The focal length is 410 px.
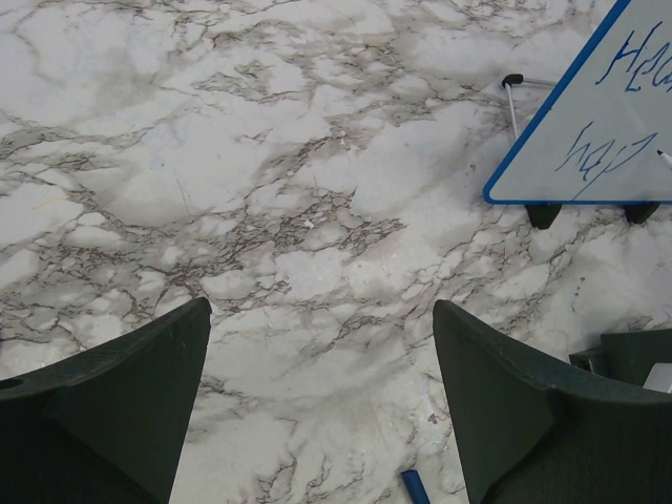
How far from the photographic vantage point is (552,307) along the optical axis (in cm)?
41.2

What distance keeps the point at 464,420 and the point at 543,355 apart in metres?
0.03

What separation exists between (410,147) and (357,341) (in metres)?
0.19

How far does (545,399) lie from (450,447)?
1.042 ft

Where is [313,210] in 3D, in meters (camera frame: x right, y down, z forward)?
(-0.022, -0.040, 0.355)

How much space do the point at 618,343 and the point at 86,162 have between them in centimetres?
47.7

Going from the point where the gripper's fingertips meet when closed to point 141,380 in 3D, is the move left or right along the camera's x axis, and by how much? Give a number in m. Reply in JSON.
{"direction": "left", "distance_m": 0.041}

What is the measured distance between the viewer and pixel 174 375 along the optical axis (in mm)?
117

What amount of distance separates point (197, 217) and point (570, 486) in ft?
1.00

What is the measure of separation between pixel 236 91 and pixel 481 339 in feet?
1.07

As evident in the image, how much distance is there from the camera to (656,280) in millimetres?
464

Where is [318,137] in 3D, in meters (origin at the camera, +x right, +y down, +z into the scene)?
(-0.019, -0.108, 0.371)

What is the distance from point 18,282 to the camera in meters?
0.28

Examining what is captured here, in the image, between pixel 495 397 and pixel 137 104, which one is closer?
pixel 495 397

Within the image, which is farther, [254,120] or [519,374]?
[254,120]

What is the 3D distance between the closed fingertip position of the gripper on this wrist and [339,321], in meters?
0.20

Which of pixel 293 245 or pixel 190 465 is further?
pixel 293 245

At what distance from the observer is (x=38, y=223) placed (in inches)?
11.41

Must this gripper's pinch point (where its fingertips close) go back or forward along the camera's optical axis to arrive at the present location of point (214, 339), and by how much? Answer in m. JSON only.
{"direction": "forward", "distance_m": 0.160}

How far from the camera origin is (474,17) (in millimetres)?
461

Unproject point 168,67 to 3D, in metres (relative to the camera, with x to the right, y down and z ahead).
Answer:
(-0.144, -0.159, 0.342)

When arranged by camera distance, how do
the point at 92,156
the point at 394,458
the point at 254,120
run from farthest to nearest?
the point at 254,120 → the point at 394,458 → the point at 92,156

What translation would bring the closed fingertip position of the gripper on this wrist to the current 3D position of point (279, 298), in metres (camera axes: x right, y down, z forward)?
(-0.041, 0.014, 0.182)

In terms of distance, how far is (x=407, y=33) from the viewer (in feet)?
1.40

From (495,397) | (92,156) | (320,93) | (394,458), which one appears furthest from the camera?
(320,93)

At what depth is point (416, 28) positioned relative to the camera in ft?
1.42

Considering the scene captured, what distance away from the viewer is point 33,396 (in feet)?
0.21
